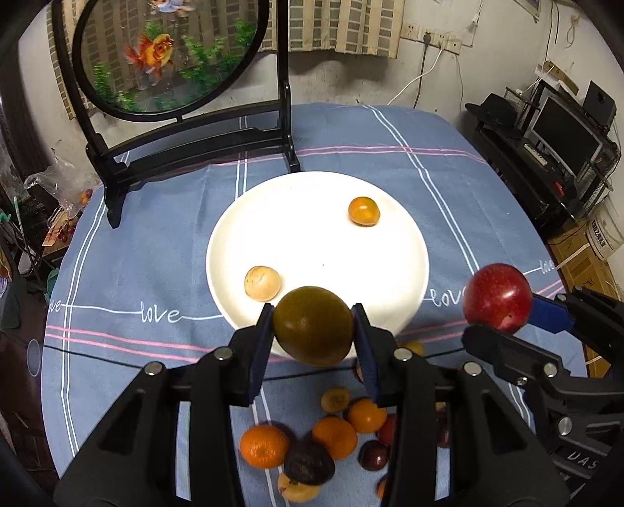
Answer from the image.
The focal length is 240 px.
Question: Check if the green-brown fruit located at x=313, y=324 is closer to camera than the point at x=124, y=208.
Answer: yes

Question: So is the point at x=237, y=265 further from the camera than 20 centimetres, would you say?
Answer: yes

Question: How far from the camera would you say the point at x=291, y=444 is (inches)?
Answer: 6.9 inches

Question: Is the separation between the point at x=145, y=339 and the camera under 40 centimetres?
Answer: yes

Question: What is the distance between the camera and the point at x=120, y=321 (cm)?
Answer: 22.6 centimetres

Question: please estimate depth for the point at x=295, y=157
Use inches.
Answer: 14.6 inches

